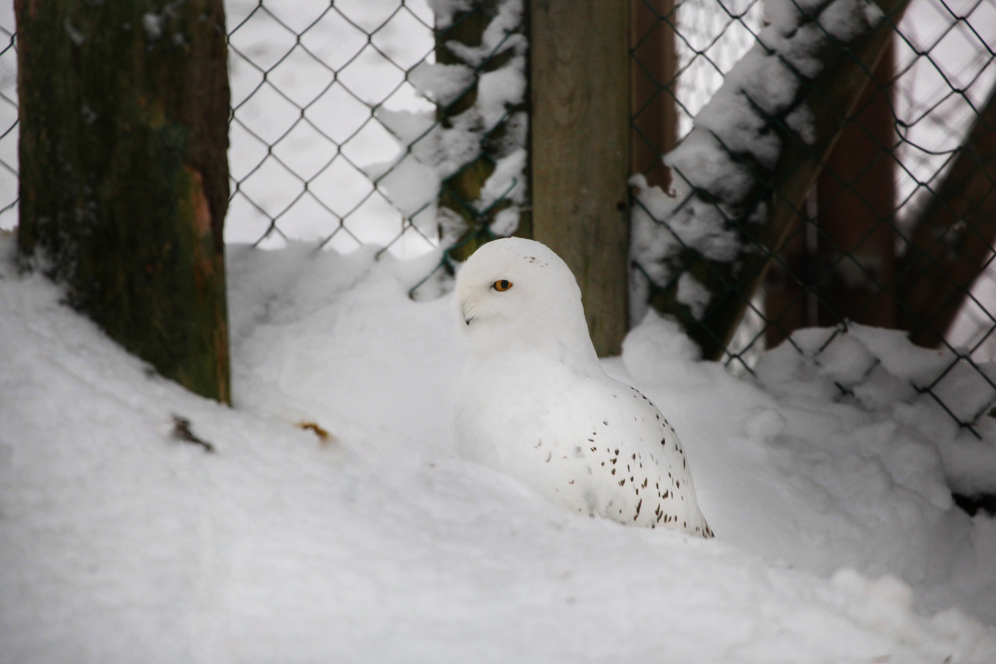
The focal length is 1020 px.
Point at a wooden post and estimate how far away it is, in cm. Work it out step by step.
Position in the image: (843, 229)
Edge pixels: (816, 324), (894, 50)
Span in the image = sqrt((894 - 816)**2 + (324 - 50)**2) = 285 px
True span ~ 46.0 cm
Depth = focal length * true span / span in the image = 1020 * 46.0 / 285 = 164.6 cm
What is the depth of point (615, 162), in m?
1.136
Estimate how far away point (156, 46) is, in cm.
72.7
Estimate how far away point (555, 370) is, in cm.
82.4
